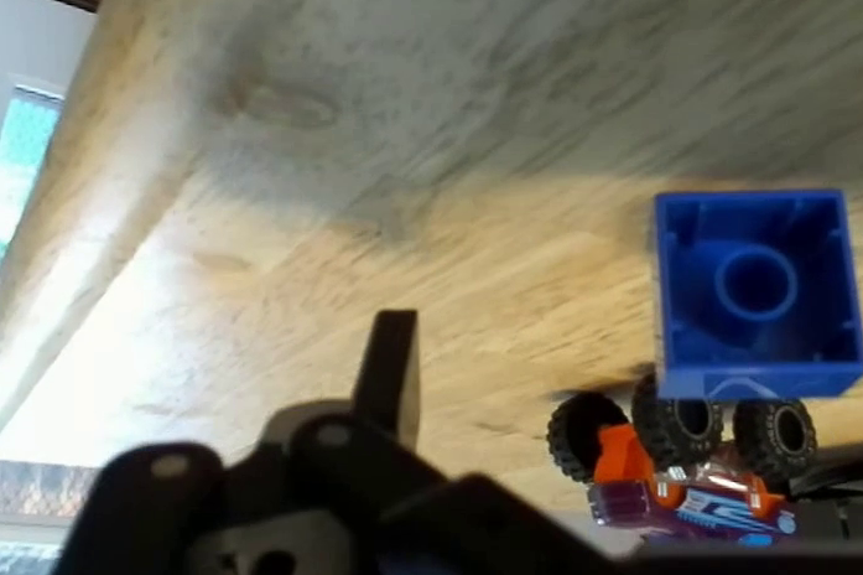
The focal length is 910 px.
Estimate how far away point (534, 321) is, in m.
0.229
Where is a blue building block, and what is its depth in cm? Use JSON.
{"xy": [763, 326], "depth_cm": 15.1}
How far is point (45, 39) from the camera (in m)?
1.583
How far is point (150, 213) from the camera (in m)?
0.172
